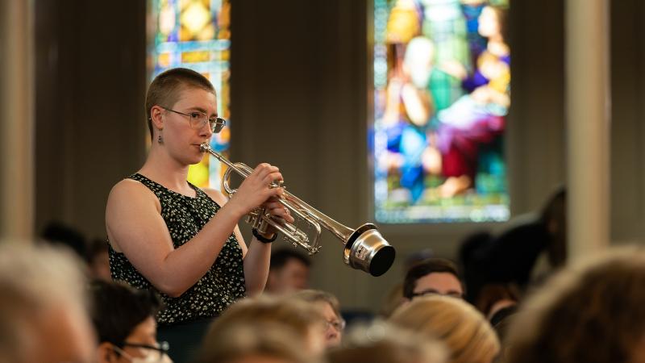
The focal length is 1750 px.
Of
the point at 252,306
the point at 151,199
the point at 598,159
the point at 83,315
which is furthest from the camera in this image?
the point at 598,159

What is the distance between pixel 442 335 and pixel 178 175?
1.88 m

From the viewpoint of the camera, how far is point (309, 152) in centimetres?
1633

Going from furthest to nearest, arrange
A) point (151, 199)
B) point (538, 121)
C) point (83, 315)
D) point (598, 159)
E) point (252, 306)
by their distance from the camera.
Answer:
point (538, 121)
point (598, 159)
point (151, 199)
point (252, 306)
point (83, 315)

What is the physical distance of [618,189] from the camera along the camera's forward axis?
15.1 metres

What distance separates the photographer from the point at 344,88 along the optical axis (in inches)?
638

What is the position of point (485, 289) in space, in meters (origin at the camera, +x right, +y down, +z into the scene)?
(0.84, 0.55, 8.97)

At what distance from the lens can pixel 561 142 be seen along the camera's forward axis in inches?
600

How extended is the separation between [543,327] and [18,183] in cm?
807

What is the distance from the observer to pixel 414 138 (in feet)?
53.4

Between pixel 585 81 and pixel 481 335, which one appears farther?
pixel 585 81

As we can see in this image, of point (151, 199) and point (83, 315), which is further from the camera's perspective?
point (151, 199)

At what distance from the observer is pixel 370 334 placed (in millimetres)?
2367

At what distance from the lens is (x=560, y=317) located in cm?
226

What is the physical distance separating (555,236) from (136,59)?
5189mm

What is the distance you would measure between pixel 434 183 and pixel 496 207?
67 cm

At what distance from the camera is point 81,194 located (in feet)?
56.0

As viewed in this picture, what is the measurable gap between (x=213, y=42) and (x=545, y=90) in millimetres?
3340

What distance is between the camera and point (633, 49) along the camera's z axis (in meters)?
15.1

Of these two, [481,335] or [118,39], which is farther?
[118,39]

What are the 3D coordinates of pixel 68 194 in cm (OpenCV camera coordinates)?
(-247, 13, 1701)

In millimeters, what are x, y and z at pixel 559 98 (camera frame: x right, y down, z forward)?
(2082, -727, 15381)

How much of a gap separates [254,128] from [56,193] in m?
2.10
